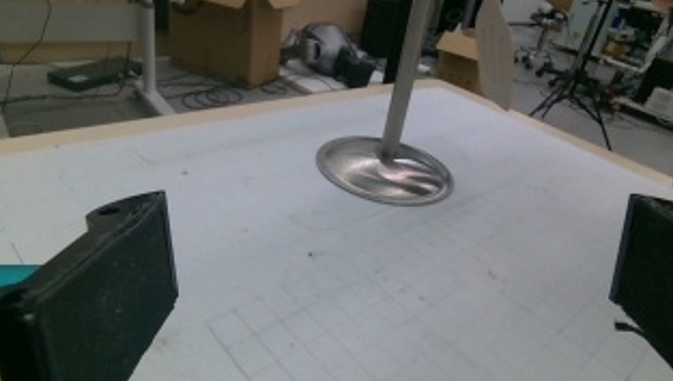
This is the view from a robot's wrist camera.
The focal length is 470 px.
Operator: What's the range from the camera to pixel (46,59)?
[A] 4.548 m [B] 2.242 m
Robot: [B] 2.242 m
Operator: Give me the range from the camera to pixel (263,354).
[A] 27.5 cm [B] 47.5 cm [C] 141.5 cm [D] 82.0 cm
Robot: [A] 27.5 cm
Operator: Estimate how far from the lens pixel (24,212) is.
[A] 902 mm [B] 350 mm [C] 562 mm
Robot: [B] 350 mm
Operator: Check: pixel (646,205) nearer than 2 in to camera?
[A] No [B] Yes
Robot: [A] No
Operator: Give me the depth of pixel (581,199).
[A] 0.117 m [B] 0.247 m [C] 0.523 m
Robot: [C] 0.523 m
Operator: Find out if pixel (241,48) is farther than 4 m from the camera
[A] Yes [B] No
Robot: [B] No
